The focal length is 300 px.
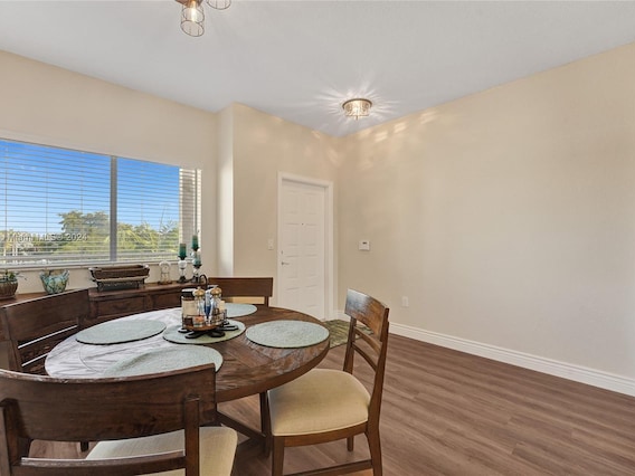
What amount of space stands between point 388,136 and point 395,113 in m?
0.32

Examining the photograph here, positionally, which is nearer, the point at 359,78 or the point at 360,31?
the point at 360,31

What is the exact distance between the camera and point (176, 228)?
3.30 metres

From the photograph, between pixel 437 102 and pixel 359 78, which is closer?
pixel 359 78

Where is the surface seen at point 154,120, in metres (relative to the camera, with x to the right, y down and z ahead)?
(-1.74, -1.26, 3.09)

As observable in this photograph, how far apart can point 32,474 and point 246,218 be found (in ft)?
9.45

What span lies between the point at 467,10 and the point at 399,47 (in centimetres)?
50

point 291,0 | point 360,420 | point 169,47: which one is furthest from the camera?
point 169,47

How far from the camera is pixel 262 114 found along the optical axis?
11.7 ft

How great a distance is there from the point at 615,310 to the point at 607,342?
269mm

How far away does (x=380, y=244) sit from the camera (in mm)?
4023

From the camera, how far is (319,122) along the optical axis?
3.90 m

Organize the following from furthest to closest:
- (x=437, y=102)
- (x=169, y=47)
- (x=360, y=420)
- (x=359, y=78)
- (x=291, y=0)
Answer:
(x=437, y=102) > (x=359, y=78) > (x=169, y=47) > (x=291, y=0) > (x=360, y=420)

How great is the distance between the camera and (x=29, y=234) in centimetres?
239

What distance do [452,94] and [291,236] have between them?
7.96 feet

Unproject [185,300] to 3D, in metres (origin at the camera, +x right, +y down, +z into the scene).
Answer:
(-0.64, 0.30, 1.40)

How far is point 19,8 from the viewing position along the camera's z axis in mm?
1886

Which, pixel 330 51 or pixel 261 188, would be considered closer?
pixel 330 51

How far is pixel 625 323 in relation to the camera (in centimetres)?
246

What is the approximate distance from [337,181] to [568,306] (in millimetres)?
2988

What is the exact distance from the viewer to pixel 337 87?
3.02 metres

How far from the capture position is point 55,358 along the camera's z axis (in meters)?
1.10

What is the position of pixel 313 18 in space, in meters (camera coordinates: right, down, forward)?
(-0.04, -1.52, 2.07)
